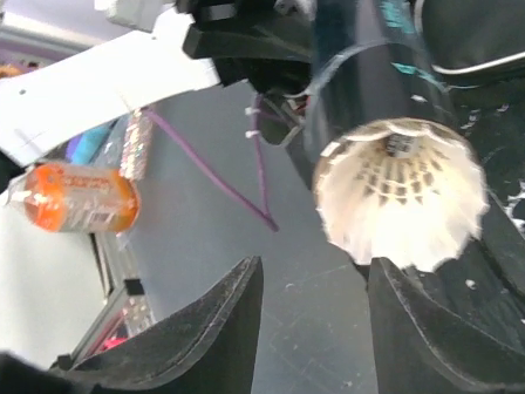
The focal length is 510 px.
Say right or left: where is the white shuttlecock at (x=401, y=176) relative to the gripper jaws in the photo?
=> right
Is advancing the gripper 3 cm too little to take its fingertips up to the white shuttlecock at (x=401, y=176)?
=> Yes
